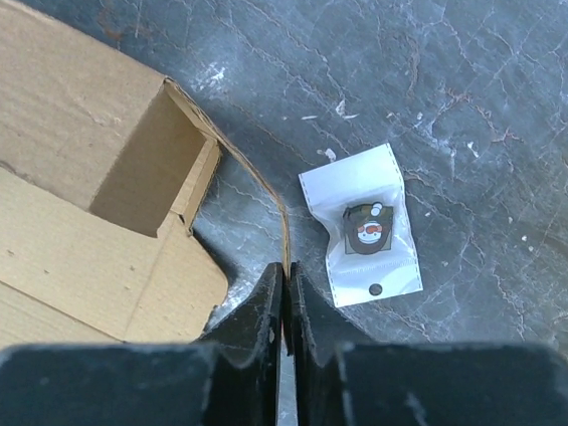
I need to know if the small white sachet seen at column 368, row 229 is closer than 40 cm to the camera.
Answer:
Yes
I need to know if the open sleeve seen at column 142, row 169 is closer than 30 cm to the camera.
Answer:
Yes
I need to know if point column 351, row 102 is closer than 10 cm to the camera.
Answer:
No
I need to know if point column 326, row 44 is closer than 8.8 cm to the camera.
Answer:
No
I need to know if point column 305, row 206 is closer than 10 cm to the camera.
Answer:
No
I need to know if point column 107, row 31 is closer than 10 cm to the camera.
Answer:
No
